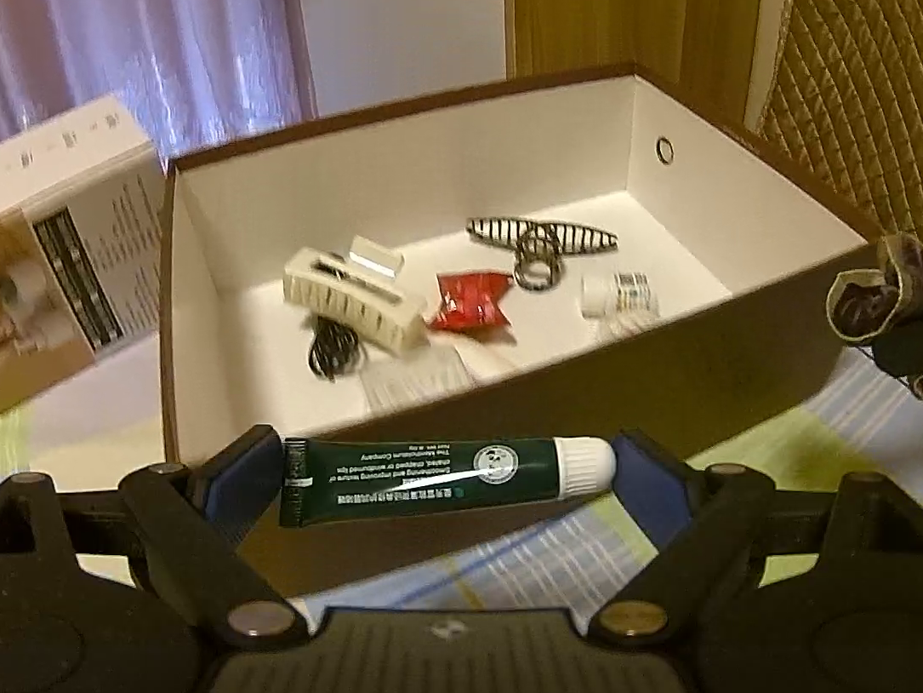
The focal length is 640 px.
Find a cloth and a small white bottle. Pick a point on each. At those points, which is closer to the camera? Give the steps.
Cloth: at (911, 83), depth: about 64.1 cm
Small white bottle: at (609, 295), depth: about 38.7 cm
Comparison: 38.7 < 64.1
Answer: small white bottle
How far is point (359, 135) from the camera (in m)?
0.403
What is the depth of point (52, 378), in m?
0.370
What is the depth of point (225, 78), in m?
1.337
